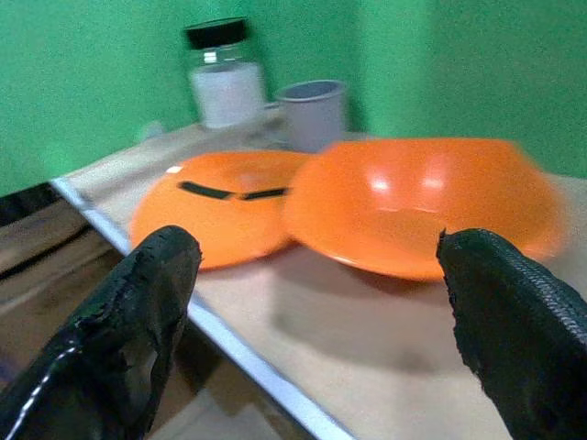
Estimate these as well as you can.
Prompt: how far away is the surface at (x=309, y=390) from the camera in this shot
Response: 20.2 cm.

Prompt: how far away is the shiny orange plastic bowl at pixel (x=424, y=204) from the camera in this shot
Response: 31.6 cm.

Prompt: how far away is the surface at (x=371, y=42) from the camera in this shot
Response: 43.8 cm.

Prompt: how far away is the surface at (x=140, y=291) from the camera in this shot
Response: 6.7 cm.

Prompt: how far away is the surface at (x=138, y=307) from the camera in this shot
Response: 6.5 cm.

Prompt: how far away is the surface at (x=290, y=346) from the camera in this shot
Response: 22.8 cm.

